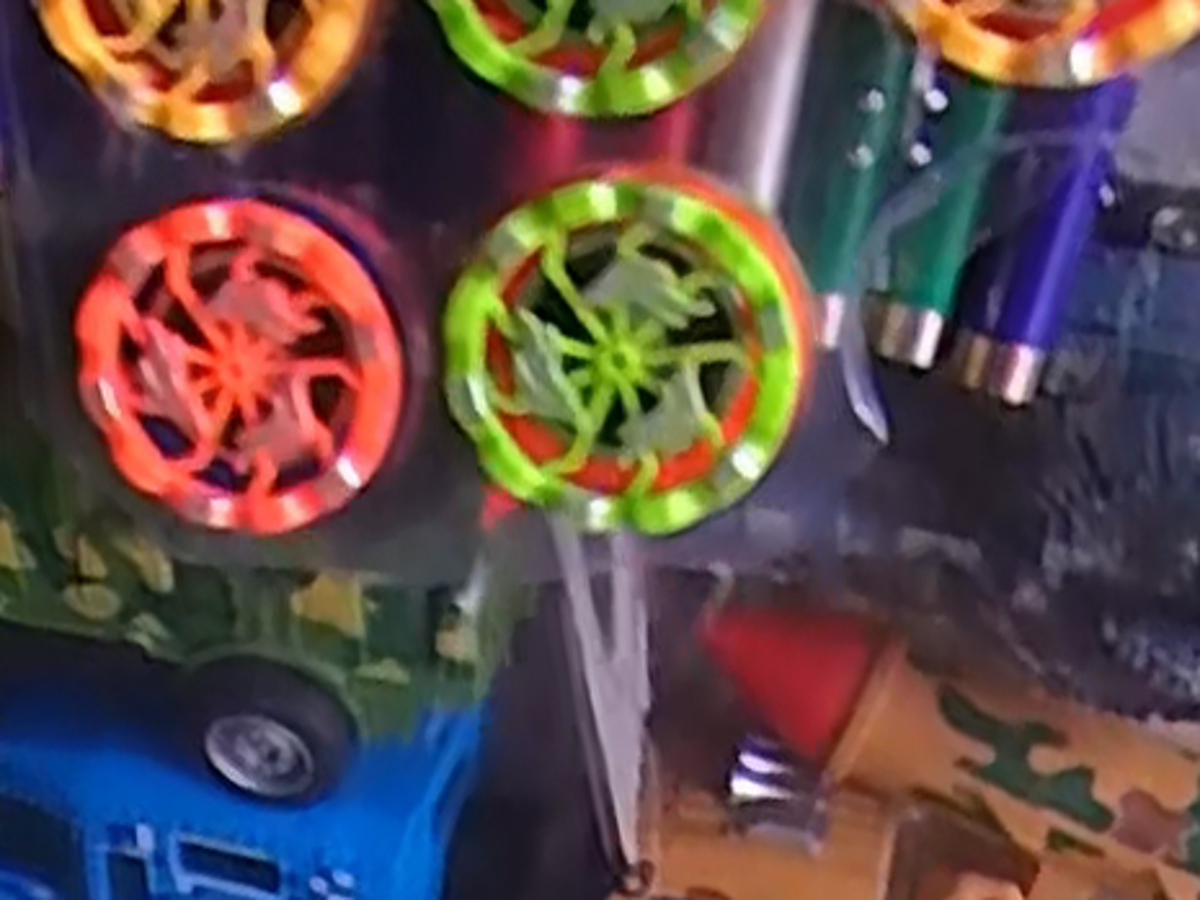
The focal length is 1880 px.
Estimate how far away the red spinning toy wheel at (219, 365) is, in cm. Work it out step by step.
Endpoints: (240, 198), (240, 535)
Real span ≈ 4.3 cm
Apparent span = 535 - 198 = 337 px
Distance from the camera = focal length · real span / apparent span = 1880 · 4.3 / 337 = 24.0 cm
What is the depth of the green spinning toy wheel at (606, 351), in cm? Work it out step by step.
Endpoints: (443, 351), (814, 351)
Real span ≈ 4.4 cm
Apparent span = 814 - 443 = 371 px
Distance from the camera = focal length · real span / apparent span = 1880 · 4.4 / 371 = 22.3 cm
